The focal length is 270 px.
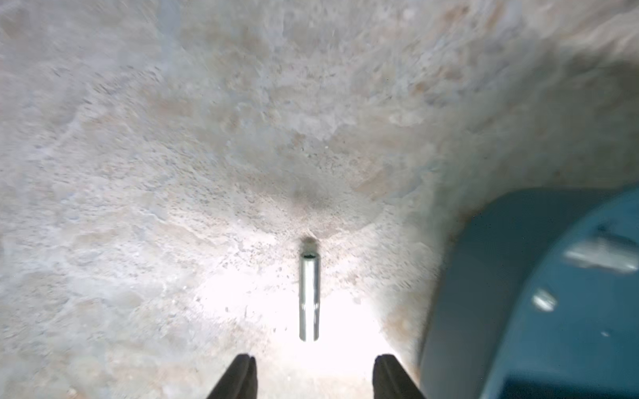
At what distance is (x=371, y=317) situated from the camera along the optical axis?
0.508 feet

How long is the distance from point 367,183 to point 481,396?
0.314 feet

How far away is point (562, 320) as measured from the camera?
0.515 feet

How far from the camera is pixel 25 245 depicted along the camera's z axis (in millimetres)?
143

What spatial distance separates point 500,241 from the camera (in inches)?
4.42

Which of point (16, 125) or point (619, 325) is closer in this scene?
point (16, 125)

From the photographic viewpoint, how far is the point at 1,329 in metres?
0.150

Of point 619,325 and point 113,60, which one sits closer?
point 113,60

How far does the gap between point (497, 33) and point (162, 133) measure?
173mm

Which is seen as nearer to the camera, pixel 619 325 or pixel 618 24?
pixel 618 24

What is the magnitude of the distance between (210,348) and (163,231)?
0.236ft

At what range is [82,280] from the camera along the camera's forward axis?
0.147 metres

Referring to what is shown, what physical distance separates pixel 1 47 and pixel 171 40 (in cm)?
8.1

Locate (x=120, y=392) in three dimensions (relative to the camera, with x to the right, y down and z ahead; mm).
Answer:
(-126, 114, 158)

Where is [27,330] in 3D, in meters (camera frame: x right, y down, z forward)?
(-0.174, 0.073, 0.150)

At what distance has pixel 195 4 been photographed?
0.129m

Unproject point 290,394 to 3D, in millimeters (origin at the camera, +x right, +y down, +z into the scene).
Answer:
(-19, 116, 162)

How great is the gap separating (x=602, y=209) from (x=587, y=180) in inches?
3.50

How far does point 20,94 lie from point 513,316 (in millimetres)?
234

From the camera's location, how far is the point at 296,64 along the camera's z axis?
5.29 inches

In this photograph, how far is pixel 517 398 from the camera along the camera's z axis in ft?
0.536
